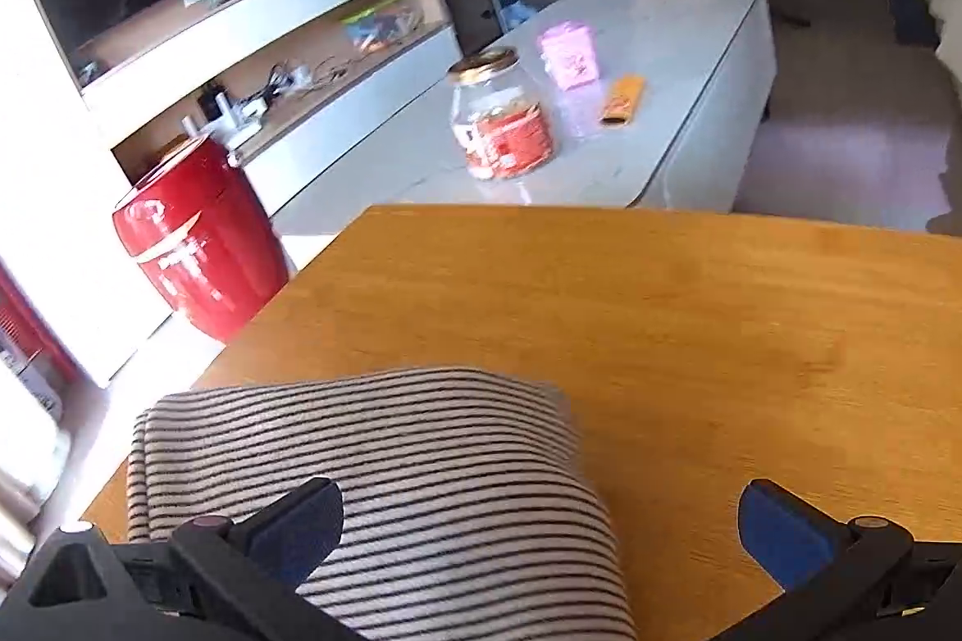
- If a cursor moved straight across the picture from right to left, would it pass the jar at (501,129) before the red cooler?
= yes
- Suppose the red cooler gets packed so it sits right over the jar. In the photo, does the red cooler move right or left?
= right
